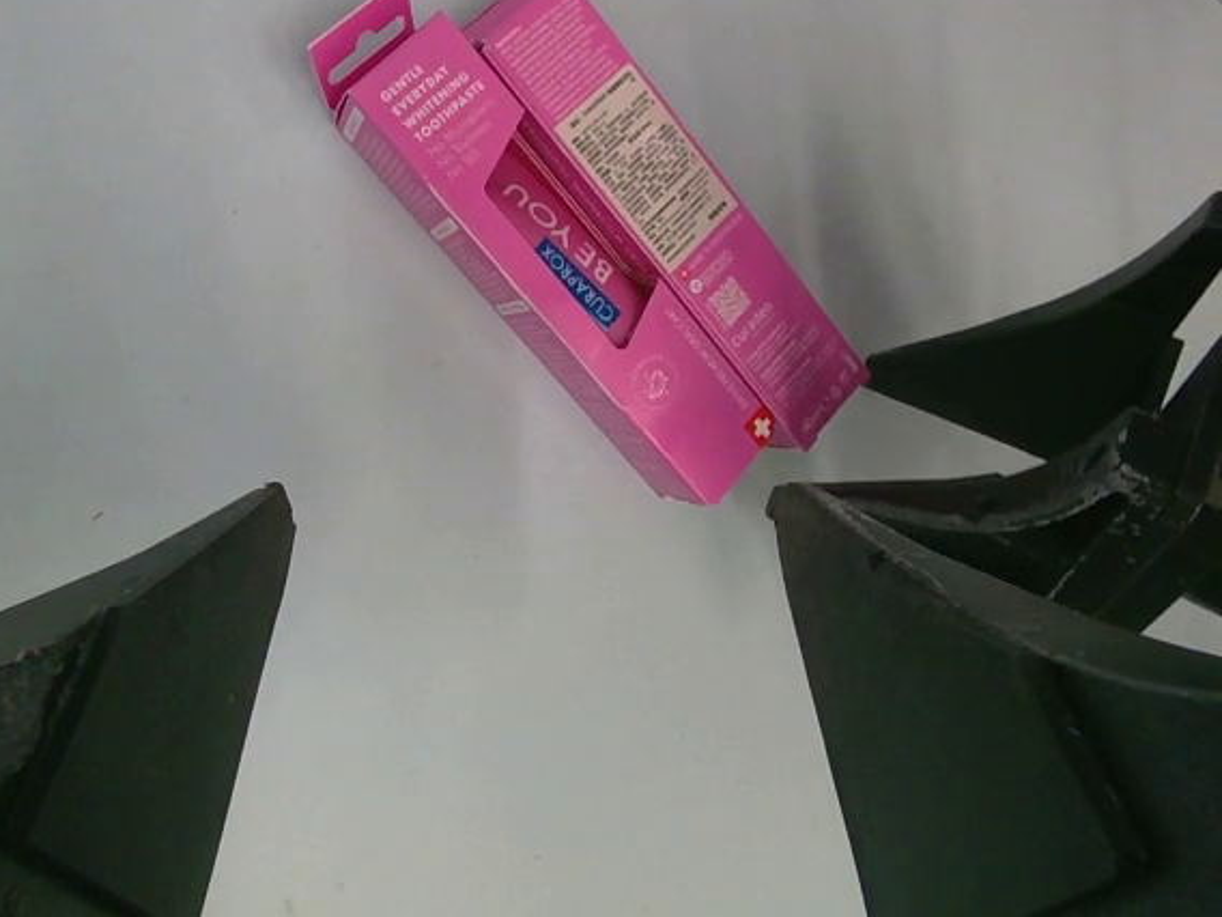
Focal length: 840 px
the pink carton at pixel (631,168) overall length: 0.162 metres.
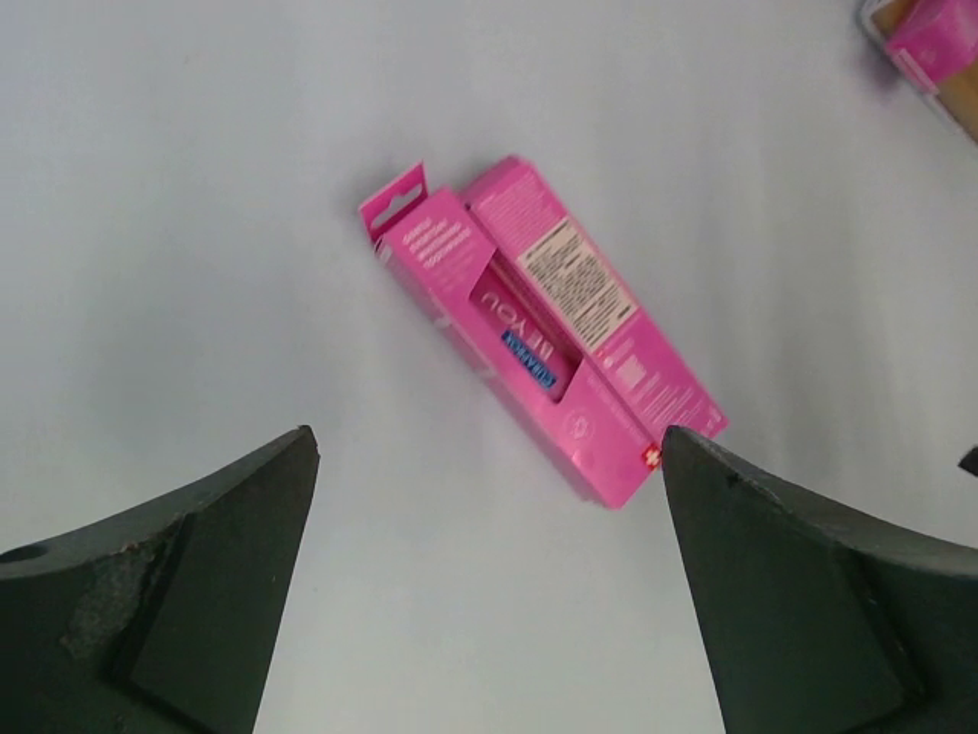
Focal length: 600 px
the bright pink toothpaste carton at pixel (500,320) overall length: 0.171 metres.
